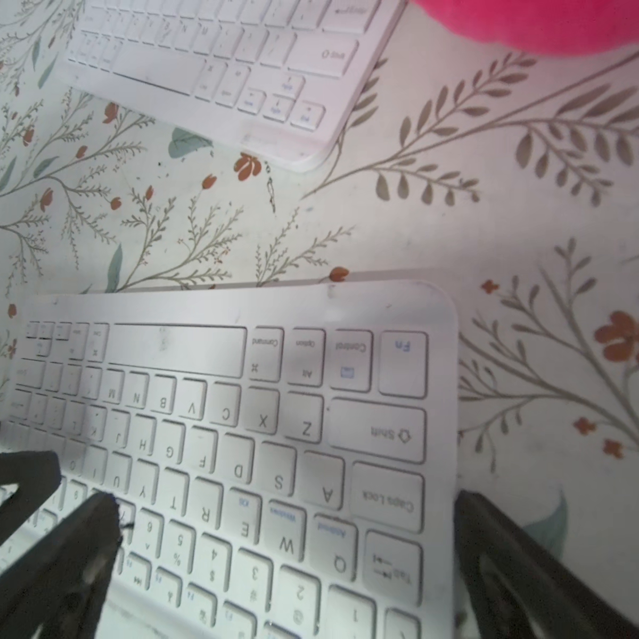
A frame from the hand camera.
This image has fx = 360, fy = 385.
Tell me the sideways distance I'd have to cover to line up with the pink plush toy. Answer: right: 6.6 centimetres
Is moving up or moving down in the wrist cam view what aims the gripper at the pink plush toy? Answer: up
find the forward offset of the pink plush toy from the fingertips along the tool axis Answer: 4.5 centimetres
